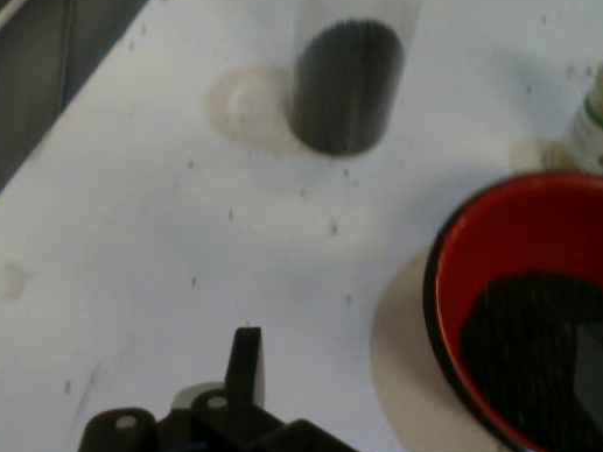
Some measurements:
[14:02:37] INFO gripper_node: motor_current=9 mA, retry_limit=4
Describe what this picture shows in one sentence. A red bowl with a black rim and a clear container, both holding dark grains, sit on a white surface scattered with stray grains, with part of a black gripper at the bottom edge.
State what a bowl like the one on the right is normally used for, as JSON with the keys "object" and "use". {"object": "bowl", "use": "holding food or other loose contents"}
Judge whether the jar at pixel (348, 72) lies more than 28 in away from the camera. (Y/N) N
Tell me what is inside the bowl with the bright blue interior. The bowl's interior is red, not blue; it holds dark grains.
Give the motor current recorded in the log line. 9 mA
